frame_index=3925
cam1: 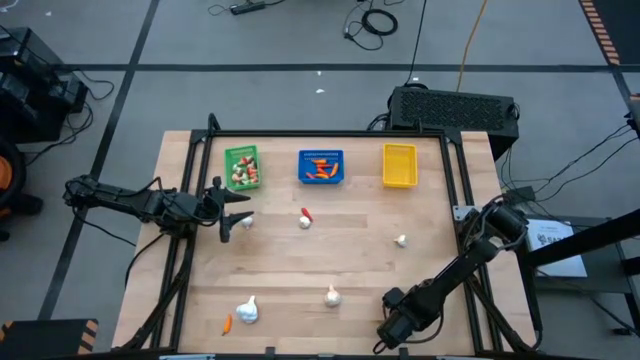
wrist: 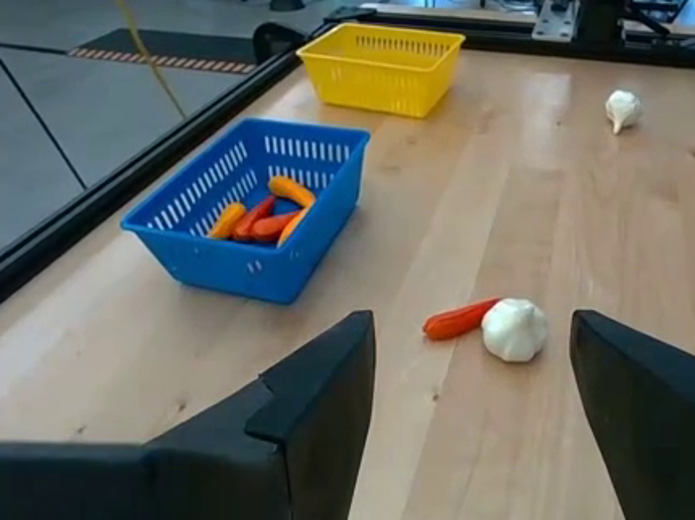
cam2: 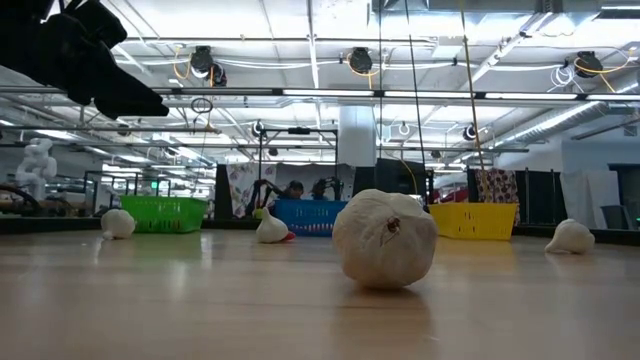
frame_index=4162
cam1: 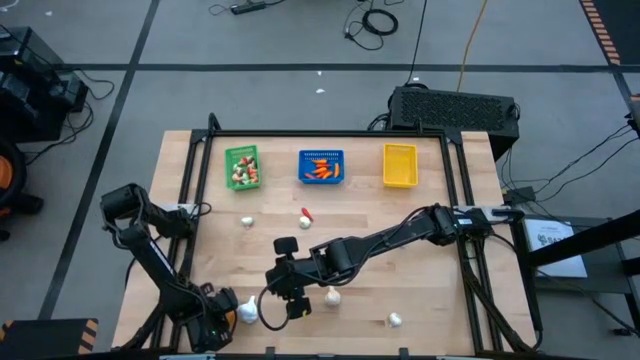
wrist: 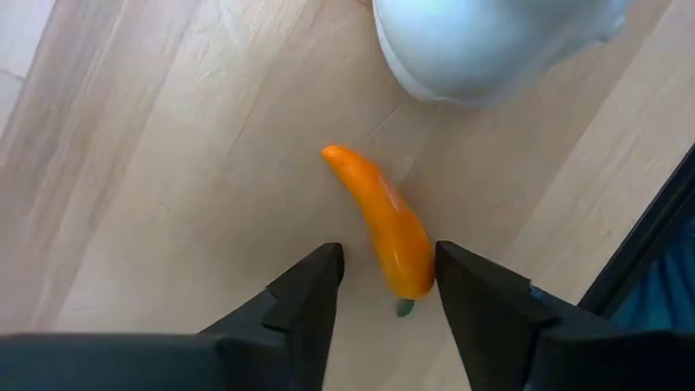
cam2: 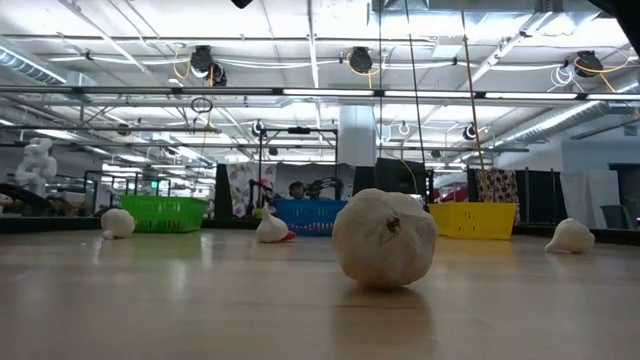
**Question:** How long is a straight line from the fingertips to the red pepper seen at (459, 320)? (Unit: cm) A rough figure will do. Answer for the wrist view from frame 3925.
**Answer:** 21 centimetres

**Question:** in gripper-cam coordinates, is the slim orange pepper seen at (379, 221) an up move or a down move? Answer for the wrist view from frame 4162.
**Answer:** up

